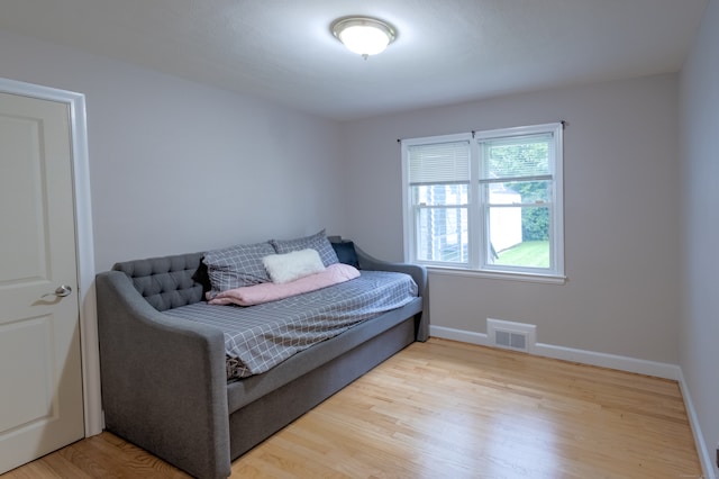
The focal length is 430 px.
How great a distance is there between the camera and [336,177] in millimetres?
4727

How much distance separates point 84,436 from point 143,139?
73.7 inches

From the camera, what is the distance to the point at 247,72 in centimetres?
300

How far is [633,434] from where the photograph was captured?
2.43 m

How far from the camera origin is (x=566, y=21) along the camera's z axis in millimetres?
2268

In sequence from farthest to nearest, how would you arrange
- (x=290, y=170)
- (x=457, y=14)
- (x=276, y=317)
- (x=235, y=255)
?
(x=290, y=170) > (x=235, y=255) > (x=276, y=317) > (x=457, y=14)

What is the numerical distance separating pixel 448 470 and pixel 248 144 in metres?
2.85

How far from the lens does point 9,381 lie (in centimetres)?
223

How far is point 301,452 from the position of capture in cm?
232

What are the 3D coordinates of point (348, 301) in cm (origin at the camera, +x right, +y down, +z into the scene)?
(-8, 45, 308)

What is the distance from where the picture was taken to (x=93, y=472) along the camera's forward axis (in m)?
2.17

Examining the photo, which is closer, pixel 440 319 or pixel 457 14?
pixel 457 14

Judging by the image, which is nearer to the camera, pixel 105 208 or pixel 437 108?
pixel 105 208

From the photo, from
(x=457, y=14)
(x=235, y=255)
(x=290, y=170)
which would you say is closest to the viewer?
(x=457, y=14)

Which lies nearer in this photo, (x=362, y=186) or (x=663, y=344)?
(x=663, y=344)

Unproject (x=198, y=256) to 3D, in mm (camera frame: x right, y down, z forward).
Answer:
(-1182, 128, 3117)

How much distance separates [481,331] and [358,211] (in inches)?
71.2

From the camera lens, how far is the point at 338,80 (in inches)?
127

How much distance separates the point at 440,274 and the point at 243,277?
201 centimetres

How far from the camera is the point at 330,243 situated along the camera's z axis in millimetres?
4316

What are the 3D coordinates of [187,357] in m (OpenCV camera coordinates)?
(-0.83, 0.57, 2.06)

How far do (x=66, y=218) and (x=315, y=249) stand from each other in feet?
6.47

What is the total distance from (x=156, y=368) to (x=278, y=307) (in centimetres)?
81
